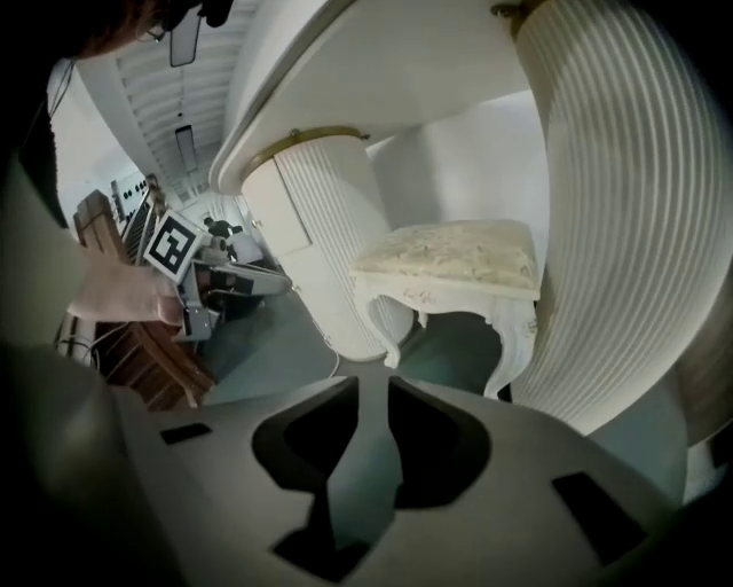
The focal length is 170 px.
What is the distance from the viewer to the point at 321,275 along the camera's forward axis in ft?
1.513

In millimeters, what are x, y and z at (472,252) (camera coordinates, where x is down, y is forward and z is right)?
(-55, 223, 149)

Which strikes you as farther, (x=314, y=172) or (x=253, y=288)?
(x=314, y=172)

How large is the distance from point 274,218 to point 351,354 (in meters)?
0.519

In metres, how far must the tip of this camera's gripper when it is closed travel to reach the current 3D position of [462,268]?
0.193

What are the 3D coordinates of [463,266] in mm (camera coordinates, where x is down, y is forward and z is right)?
(-33, 217, 129)

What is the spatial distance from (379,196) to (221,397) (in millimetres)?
1113

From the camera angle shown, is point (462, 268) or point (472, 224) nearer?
point (462, 268)

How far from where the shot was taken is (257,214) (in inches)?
15.78

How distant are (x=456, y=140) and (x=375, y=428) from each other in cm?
91.7

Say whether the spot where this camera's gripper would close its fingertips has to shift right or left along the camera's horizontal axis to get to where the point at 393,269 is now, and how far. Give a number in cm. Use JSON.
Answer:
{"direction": "right", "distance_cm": 5.1}

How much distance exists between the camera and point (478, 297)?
221 mm

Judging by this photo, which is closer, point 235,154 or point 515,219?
point 235,154

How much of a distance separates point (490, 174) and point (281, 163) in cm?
60.0

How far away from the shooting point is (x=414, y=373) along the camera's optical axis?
52.4 centimetres

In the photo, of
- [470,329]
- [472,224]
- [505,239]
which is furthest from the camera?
[470,329]

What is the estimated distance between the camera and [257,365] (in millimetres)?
733

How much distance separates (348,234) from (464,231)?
268 mm

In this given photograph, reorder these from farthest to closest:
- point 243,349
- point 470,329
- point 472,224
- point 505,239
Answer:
point 243,349 > point 470,329 > point 472,224 > point 505,239

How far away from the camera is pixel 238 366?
0.765m

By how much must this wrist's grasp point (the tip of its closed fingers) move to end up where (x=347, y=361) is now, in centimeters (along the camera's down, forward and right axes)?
(22.7, 54.1, -7.6)

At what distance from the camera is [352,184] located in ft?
1.288

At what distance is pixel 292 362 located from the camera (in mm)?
707

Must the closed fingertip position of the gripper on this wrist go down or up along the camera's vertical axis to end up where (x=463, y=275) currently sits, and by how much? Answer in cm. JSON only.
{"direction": "up", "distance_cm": 7.3}

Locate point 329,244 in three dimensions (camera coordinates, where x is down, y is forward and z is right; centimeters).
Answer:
(-11.6, 41.9, -9.9)

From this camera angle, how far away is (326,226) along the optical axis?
39.8 centimetres

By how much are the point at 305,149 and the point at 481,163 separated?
1.715ft
